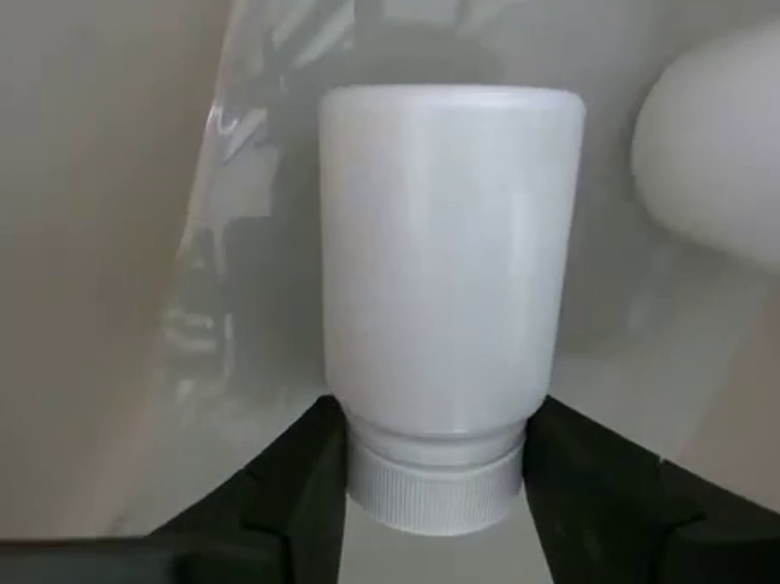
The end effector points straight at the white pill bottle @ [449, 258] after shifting 0.0 inches to the right and 1.4 inches up.
